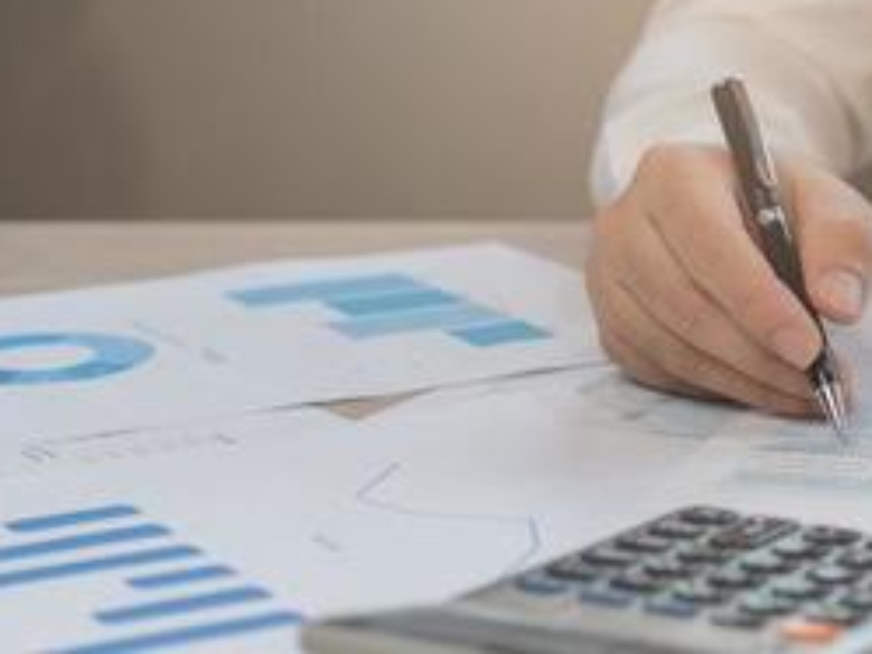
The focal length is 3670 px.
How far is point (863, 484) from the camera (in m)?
1.121
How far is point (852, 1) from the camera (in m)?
1.626
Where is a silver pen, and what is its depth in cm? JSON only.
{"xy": [775, 232], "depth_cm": 122.0}
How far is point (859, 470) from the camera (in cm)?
113.6
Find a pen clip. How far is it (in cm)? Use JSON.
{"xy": [744, 134], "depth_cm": 125.1}
